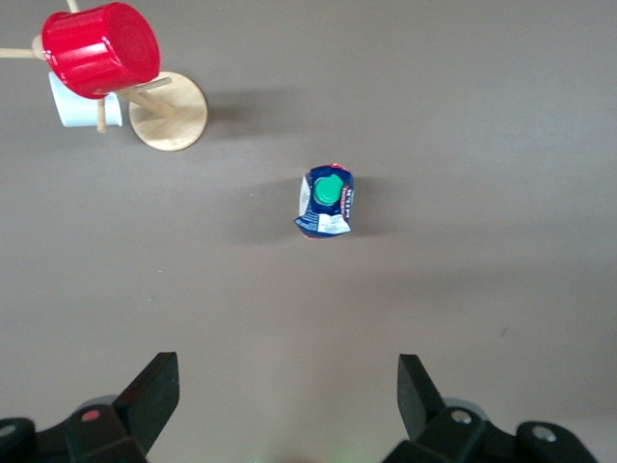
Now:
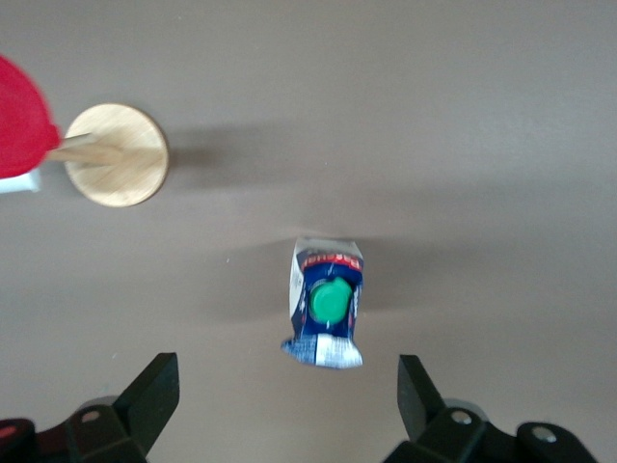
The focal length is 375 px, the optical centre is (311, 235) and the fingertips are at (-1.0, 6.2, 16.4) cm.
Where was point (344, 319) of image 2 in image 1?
[338, 201]
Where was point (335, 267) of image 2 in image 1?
[332, 169]
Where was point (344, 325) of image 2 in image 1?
[338, 205]
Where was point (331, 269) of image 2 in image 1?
[329, 170]
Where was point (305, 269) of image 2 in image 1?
[311, 172]
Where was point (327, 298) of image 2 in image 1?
[326, 185]
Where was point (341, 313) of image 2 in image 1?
[336, 197]
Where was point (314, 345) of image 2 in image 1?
[317, 220]
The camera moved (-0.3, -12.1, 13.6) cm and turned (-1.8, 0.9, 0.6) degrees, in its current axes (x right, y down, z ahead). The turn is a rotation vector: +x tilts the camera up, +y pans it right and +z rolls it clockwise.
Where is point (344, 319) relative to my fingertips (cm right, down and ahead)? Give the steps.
Match in image 1: (338, 201)
Lens distortion: small
With the camera's turn undone = (338, 201) rotated by (1.8, -0.9, -0.6) degrees = (332, 189)
Parallax in y = 189 − 319 = -130 px
Pixels from centre = 189 − 235 = -46 px
Depth = (focal length × move down − pixels from centre × move ahead) ÷ parallax = (375 × (-12.1) − (-46) × 13.6) ÷ (-130) = (-4537.5 − (-625.6)) ÷ (-130) = -3911.9 ÷ (-130) = 30.1 cm
Right of the camera = (x − centre x) × depth ÷ focal length = (344 − 311) × 30.1 ÷ 375 = 2.6 cm
Down from the camera = (y − centre y) × depth ÷ focal length = (319 − 235) × 30.1 ÷ 375 = 6.7 cm
From the fingertips = (right, down, depth) − fingertips = (2.6, 6.7, 30.1) − (-1.0, 6.2, 16.4) = (3.6, 0.5, 13.7) cm
Between the fingers? no
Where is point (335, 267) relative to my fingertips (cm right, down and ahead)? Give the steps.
Match in image 1: (332, 169)
Lens distortion: small
With the camera's turn undone = (332, 169) rotated by (1.8, -0.9, -0.6) degrees = (325, 157)
Parallax in y = 157 − 267 = -110 px
Pixels from centre = 157 − 235 = -78 px
Depth = (focal length × move down − pixels from centre × move ahead) ÷ parallax = (375 × (-12.1) − (-78) × 13.6) ÷ (-110) = (-4537.5 − (-1060.8)) ÷ (-110) = -3476.7 ÷ (-110) = 31.6 cm
Right of the camera = (x − centre x) × depth ÷ focal length = (335 − 311) × 31.6 ÷ 375 = 2.0 cm
Down from the camera = (y − centre y) × depth ÷ focal length = (267 − 235) × 31.6 ÷ 375 = 2.7 cm
From the fingertips = (right, down, depth) − fingertips = (2.0, 2.7, 31.6) − (-1.0, 6.2, 16.4) = (3.0, -3.5, 15.2) cm
Between the fingers? no
